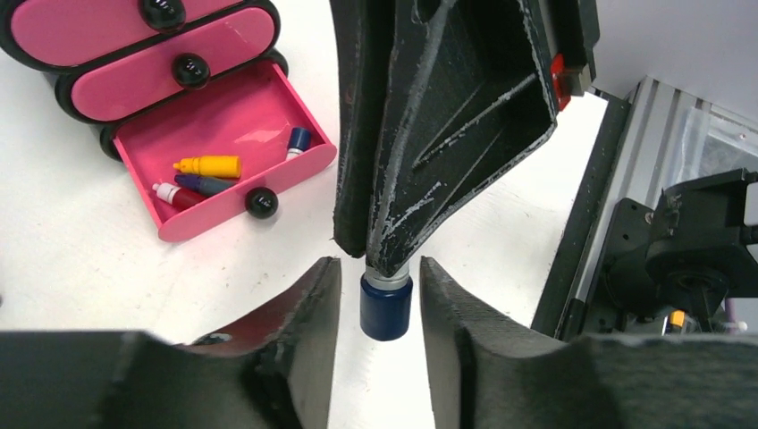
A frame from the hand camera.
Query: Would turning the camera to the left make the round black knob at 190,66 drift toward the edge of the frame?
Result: no
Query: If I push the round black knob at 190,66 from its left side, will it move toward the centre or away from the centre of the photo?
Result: toward the centre
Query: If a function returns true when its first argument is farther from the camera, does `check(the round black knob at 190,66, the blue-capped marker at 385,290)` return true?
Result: yes
